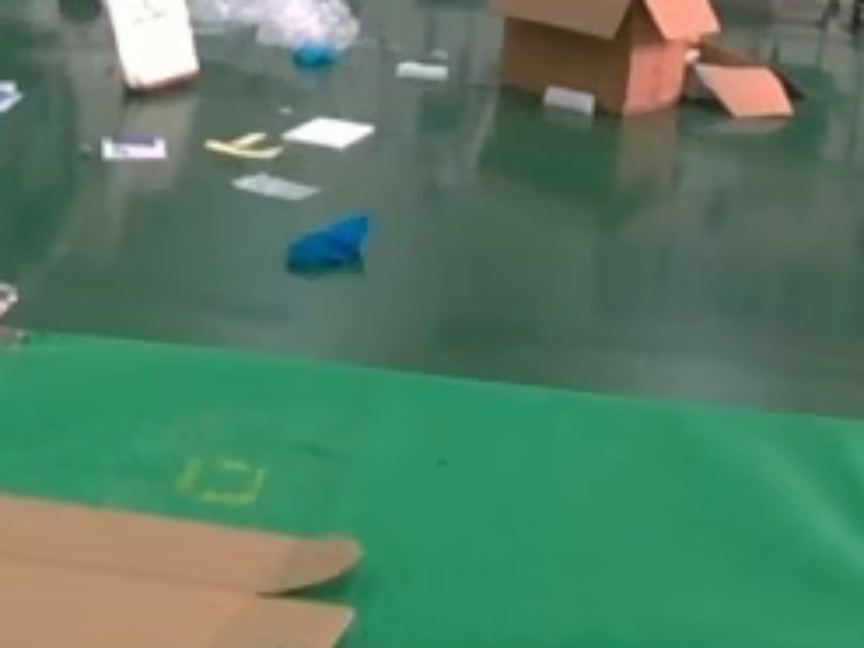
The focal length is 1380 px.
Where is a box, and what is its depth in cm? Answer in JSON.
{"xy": [610, 43], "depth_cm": 428.8}
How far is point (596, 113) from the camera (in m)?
4.36
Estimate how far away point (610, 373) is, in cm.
267.1
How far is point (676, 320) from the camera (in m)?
2.92
